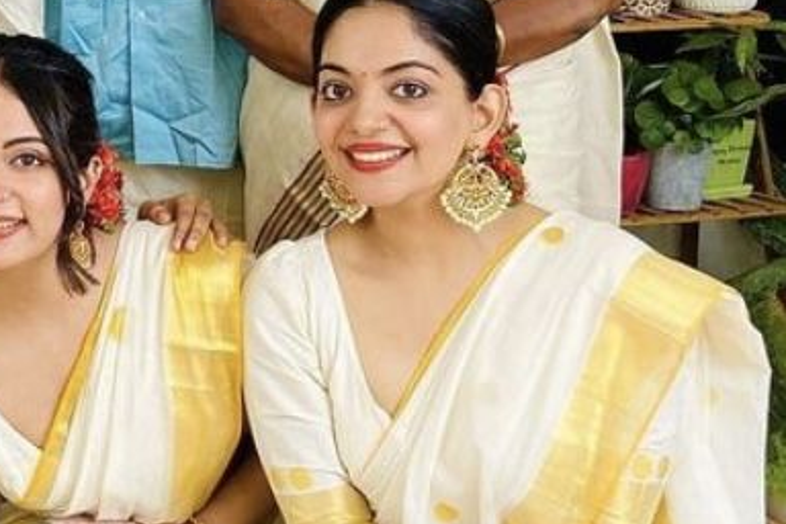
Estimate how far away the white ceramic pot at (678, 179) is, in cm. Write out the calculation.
Edges: (674, 146), (674, 212)
True span ≈ 11.9 cm
Apparent span = 212 - 146 = 66 px
Focal length ≈ 2040 px
Depth = focal length × true span / apparent span = 2040 × 11.9 / 66 = 367.8 cm
